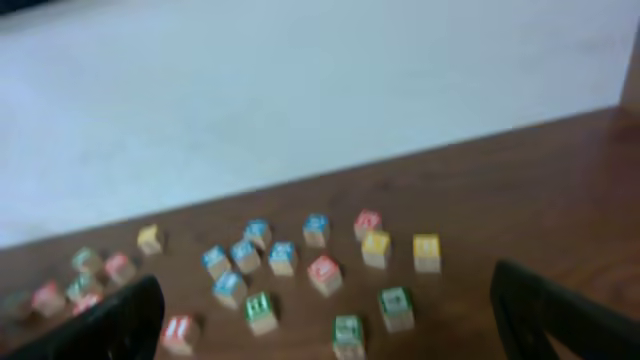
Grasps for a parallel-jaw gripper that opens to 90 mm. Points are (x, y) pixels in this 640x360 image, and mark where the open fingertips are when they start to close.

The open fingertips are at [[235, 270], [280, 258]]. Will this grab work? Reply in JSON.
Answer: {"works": false, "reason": "blocked"}

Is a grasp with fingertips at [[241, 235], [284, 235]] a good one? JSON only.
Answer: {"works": true}

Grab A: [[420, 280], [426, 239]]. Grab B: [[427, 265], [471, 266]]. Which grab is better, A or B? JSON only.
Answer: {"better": "A", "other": "finger_hits_object"}

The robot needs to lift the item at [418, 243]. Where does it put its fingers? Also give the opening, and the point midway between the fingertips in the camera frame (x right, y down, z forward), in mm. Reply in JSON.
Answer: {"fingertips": [[406, 258], [448, 259]], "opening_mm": 50, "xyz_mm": [141, 103, 413]}

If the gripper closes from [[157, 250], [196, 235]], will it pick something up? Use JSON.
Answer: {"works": false, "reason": "finger_hits_object"}

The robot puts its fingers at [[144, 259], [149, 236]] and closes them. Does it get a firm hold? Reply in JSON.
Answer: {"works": true}

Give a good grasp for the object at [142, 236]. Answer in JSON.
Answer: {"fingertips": [[140, 248], [168, 240]]}

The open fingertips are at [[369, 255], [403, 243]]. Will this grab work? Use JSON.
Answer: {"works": false, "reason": "finger_hits_object"}

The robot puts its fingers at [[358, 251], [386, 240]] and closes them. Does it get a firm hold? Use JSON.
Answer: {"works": true}

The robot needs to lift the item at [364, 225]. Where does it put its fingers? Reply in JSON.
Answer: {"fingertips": [[349, 256], [401, 243]]}

